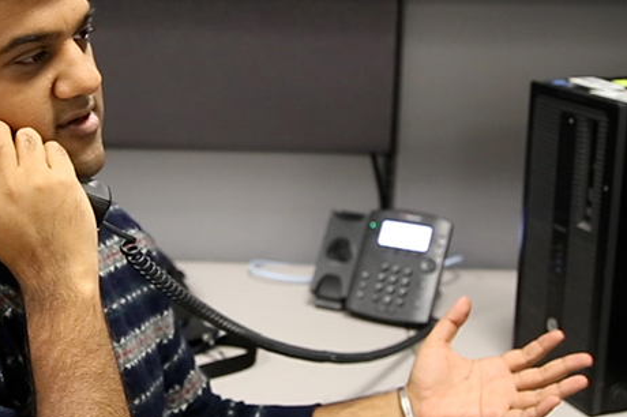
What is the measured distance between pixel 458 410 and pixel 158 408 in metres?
0.32

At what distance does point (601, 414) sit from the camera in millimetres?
1108

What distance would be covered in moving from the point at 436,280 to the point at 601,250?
33 centimetres

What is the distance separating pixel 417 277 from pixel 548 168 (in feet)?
0.97

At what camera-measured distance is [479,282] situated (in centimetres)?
150

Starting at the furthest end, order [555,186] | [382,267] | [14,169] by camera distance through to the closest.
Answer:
1. [382,267]
2. [555,186]
3. [14,169]

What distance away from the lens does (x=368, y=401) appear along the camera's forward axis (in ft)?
3.39

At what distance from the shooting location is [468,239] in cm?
158

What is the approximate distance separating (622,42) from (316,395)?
2.51ft

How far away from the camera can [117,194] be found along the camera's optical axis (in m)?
1.54

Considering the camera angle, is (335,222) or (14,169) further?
(335,222)

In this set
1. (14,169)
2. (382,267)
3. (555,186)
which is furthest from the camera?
(382,267)

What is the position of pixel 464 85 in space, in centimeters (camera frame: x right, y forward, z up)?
(24, 150, 20)

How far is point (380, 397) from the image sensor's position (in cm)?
103

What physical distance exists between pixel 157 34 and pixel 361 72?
326 mm

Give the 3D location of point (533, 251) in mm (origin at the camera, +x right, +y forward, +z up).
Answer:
(276, 1186, -53)

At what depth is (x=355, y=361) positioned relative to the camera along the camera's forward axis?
119cm

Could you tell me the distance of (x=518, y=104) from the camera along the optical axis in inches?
59.3

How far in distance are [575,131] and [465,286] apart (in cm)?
46

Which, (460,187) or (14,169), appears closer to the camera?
(14,169)

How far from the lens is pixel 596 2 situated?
146 cm

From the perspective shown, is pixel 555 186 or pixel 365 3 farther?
pixel 365 3

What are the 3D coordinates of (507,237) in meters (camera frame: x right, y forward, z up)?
(0.33, 1.58, -0.05)
